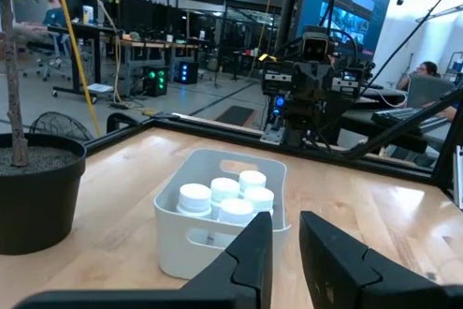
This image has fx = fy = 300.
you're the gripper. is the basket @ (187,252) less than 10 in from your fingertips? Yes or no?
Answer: Yes.
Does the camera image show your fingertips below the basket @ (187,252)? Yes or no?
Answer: No.
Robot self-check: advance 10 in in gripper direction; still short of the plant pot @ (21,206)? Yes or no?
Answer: No.
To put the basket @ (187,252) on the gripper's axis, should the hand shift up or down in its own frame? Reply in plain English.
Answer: To aim directly at the basket @ (187,252), the end effector must shift, in its own frame, down.
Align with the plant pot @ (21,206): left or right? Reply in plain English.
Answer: Relative to the end effector, the plant pot @ (21,206) falls on the left.
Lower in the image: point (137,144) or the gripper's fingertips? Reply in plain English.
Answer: The gripper's fingertips are lower in the image.
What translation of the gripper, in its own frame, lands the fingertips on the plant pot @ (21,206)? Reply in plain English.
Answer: Measured from the fingertips in the gripper's frame, the plant pot @ (21,206) lies 9.2 in to the left, 3.0 in down and 6.3 in forward.
